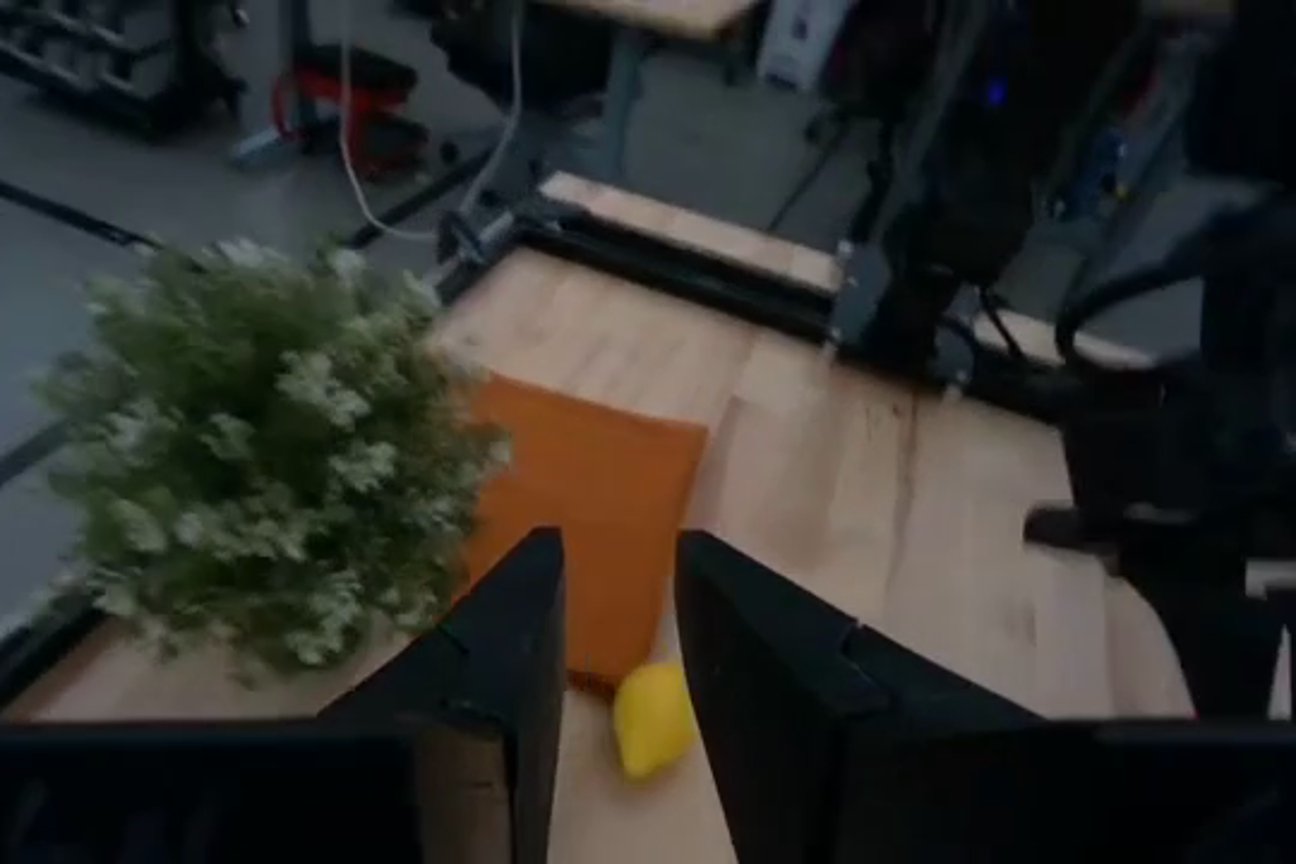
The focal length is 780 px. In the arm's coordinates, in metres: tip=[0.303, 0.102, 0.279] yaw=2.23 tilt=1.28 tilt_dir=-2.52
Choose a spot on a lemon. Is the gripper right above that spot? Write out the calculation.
Lemon: pixel (654, 716)
Spot straight below the gripper: below the image
Gap right in the image ≈ 0.072 m
Gap up in the image ≈ 0.142 m
Image right, in the arm's axes = (cos(yaw), sin(yaw)) = (cos(2.23), sin(2.23)) = (-0.612, 0.790)
Image up, in the arm's axes = (-sin(yaw), cos(yaw)) = (-0.790, -0.612)
Move = gap right × image right + gap up × image up = 0.072 × (-0.612, 0.790) + 0.142 × (-0.790, -0.612) = (-0.156, -0.030) m
Target = tip + move = (0.303, 0.102) + (-0.156, -0.030) = (0.147, 0.072) m
Length of the move = √((-0.156)² + (-0.030)²) = 0.159 m
Lined up (within 0.02 m)? 0.159 ≥ 0.02, so no
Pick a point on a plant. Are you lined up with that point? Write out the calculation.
Plant: pixel (272, 457)
Spot straight below the gripper: below the image
Gap right in the image ≈ -0.097 m
Gap up in the image ≈ 0.142 m
Image right, in the arm's axes = (cos(yaw), sin(yaw)) = (cos(2.23), sin(2.23)) = (-0.612, 0.790)
Image up, in the arm's axes = (-sin(yaw), cos(yaw)) = (-0.790, -0.612)
Move = gap right × image right + gap up × image up = -0.097 × (-0.612, 0.790) + 0.142 × (-0.790, -0.612) = (-0.053, -0.164) m
Target = tip + move = (0.303, 0.102) + (-0.053, -0.164) = (0.250, -0.062) m
Length of the move = √((-0.053)² + (-0.164)²) = 0.172 m
Lined up (within 0.02 m)? 0.172 ≥ 0.02, so no
